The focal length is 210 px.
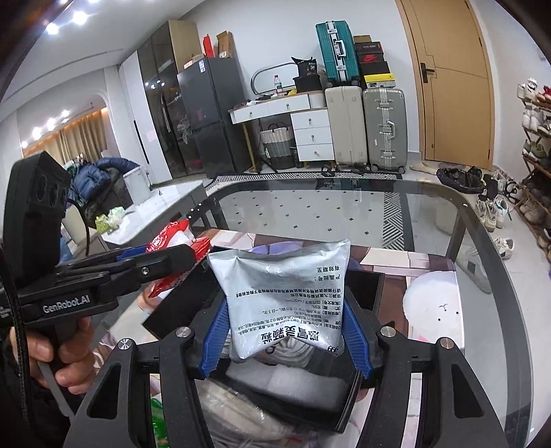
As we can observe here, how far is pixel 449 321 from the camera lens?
161 mm

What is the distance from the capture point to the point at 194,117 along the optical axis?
1947 millimetres

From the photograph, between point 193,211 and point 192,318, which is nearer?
point 192,318

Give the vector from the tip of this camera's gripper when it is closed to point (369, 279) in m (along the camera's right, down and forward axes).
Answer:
(0.064, -0.005, 0.026)

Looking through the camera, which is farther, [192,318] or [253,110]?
[253,110]

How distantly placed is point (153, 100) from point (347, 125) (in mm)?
2559

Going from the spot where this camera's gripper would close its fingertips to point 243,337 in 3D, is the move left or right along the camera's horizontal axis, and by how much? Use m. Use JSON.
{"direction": "left", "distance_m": 0.024}

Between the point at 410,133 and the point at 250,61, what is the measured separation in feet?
6.25

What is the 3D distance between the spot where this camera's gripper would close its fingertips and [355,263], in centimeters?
16.3

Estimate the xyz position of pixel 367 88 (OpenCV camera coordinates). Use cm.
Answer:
(66.2, -122.5, 130.3)

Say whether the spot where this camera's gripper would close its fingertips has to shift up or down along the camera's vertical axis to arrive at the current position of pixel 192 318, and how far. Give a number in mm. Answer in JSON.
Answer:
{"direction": "down", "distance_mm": 46}

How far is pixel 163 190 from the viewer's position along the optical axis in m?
1.20

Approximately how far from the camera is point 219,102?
1.76 meters

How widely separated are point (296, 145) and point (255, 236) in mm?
1798

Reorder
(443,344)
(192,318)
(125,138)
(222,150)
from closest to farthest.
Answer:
(443,344) < (192,318) < (222,150) < (125,138)

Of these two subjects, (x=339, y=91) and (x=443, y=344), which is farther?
(x=339, y=91)

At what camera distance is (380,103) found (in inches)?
49.72

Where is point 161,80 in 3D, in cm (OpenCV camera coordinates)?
(-160.5, -204.0, 178.5)

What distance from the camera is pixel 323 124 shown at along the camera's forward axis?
1600 millimetres

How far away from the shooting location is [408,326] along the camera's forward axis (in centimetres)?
17.4

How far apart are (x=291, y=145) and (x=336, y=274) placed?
2.02 metres

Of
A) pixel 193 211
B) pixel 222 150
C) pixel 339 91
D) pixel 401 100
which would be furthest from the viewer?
pixel 222 150

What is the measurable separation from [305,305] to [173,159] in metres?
3.16

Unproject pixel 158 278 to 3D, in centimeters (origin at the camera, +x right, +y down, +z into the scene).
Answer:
(-8.2, 2.6, 11.7)

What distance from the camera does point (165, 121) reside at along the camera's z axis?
2181mm

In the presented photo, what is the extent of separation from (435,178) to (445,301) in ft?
5.52

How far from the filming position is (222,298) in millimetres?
101
